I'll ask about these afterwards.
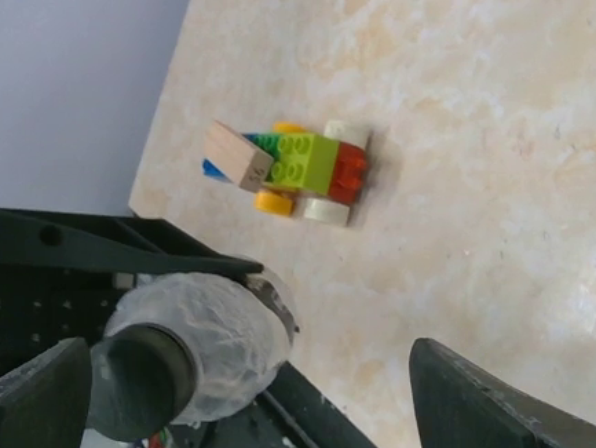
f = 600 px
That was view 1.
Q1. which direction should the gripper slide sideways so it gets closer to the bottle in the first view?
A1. left

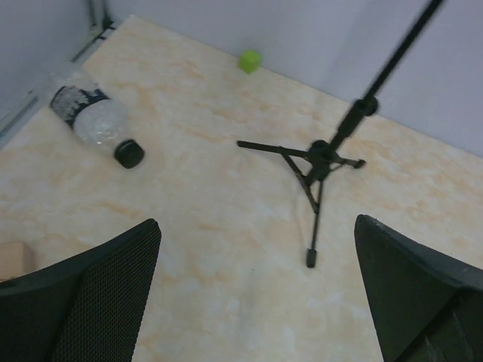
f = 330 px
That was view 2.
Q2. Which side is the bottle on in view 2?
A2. left

